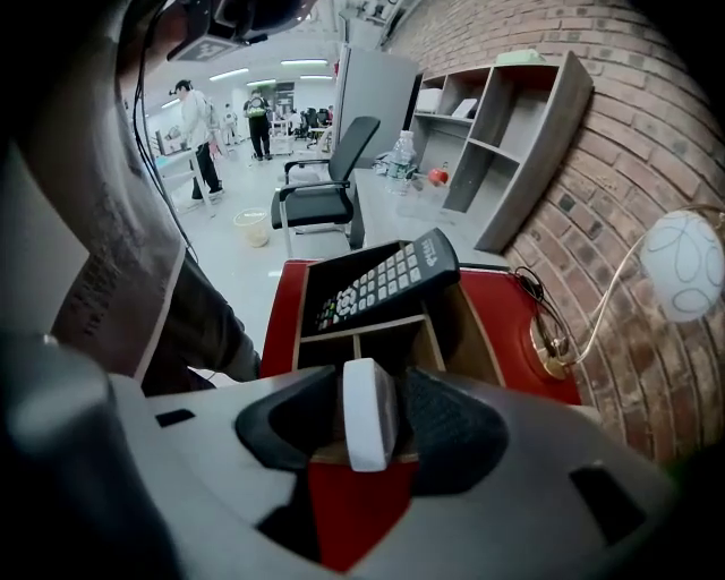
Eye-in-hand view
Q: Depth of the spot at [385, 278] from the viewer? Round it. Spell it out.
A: fifteen centimetres
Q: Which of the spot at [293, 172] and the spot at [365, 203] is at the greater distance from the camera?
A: the spot at [293, 172]
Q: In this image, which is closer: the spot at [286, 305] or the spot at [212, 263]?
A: the spot at [286, 305]
